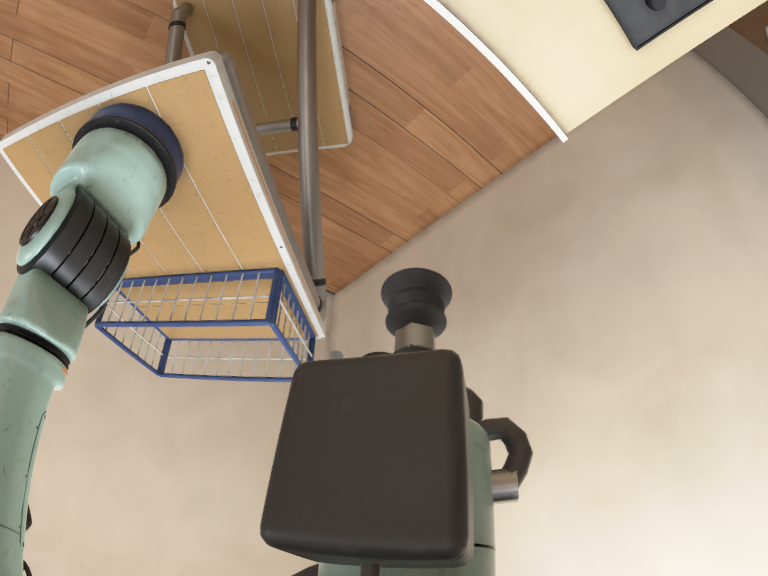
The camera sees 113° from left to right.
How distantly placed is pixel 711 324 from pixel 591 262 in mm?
475

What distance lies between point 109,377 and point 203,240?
4.225ft

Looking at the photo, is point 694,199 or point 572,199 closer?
point 694,199

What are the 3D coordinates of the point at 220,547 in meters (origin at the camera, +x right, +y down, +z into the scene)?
(-0.740, 1.174, 1.373)

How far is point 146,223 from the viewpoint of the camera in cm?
42.8

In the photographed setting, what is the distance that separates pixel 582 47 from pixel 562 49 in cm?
3.5

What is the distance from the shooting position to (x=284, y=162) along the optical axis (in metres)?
1.645

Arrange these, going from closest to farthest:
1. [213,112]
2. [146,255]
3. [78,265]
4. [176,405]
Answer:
[78,265]
[213,112]
[146,255]
[176,405]

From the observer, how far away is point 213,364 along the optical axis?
1789 mm

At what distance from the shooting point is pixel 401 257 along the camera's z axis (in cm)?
209.7

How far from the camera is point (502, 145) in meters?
1.560

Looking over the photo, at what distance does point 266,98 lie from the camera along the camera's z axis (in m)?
1.228

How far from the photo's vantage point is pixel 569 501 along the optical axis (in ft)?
3.042

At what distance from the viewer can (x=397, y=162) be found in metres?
1.657

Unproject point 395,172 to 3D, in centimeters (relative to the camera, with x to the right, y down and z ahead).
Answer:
(5.2, -52.3, 170.5)

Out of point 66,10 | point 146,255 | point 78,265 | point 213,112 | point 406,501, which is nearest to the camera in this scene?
point 406,501

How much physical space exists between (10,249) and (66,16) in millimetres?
1084

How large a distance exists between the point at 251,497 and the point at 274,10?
6.536ft

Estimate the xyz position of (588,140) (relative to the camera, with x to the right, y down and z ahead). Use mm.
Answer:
(831, -600, 1348)

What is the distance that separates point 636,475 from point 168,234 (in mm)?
1237

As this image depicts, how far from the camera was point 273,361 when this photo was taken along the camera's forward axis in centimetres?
203.5

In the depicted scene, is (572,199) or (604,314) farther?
(572,199)

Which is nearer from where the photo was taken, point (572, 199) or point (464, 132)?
point (572, 199)
